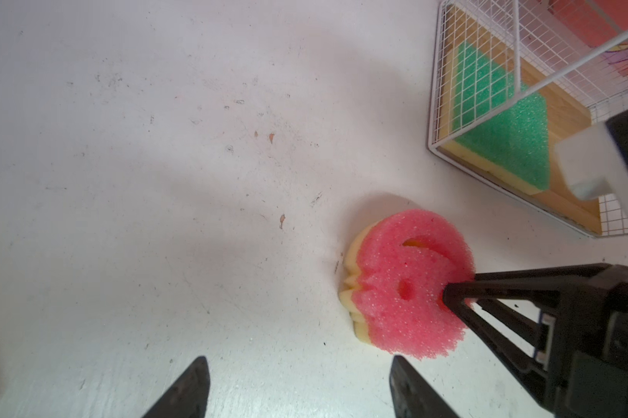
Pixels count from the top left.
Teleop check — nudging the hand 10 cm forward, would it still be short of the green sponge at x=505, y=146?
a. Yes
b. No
a.
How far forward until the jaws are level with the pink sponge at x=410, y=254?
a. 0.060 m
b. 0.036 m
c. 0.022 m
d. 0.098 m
d.
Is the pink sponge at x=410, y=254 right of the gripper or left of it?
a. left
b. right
b.
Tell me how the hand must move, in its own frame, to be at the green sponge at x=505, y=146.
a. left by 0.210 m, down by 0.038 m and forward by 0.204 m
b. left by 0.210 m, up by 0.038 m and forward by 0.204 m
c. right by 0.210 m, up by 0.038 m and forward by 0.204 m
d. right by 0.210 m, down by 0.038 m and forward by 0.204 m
c.
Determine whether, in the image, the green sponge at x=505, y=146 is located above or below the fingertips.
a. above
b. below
a.
